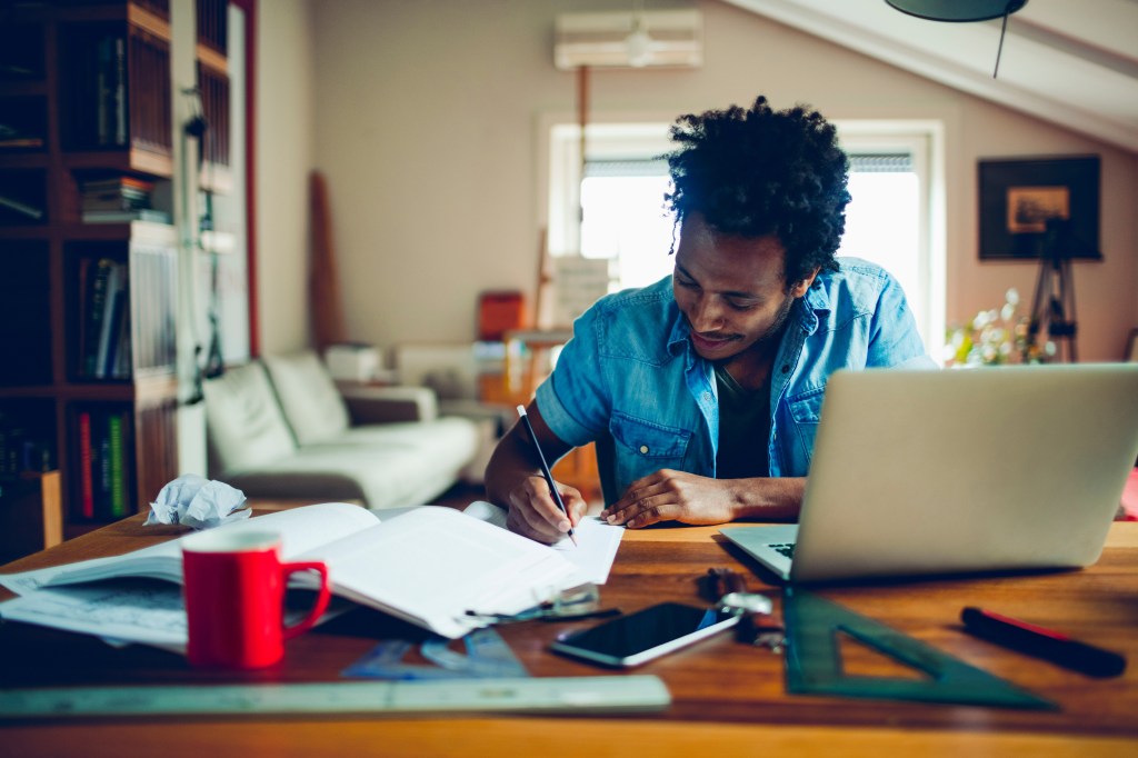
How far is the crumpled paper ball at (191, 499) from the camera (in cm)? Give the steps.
Edge pixels: (149, 504), (251, 512)
Physical size parallel to the image plane ≈ 13.9 cm
Size in the image = √((251 - 149)² + (512 - 504)²) = 102 px
Focal length ≈ 850 px
Distance = focal length × physical size / size in the image = 850 × 13.9 / 102 = 115.8 cm
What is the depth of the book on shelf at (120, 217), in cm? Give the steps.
Edge pixels: (81, 215), (169, 216)
Physical size parallel to the image plane ≈ 29.4 cm
Size in the image = √((169 - 81)² + (216 - 215)²) = 88 px
Distance = focal length × physical size / size in the image = 850 × 29.4 / 88 = 284.0 cm
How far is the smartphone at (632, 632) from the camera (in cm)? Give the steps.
Edge pixels: (549, 648), (739, 616)
Physical size parallel to the image plane ≈ 16.7 cm
Size in the image = √((739 - 549)² + (648 - 616)²) = 193 px
Distance = focal length × physical size / size in the image = 850 × 16.7 / 193 = 73.5 cm
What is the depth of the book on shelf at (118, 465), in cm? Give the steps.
Edge pixels: (116, 414), (118, 517)
Physical size parallel to the image plane ≈ 35.1 cm
Size in the image = √((118 - 116)² + (517 - 414)²) = 103 px
Distance = focal length × physical size / size in the image = 850 × 35.1 / 103 = 289.7 cm
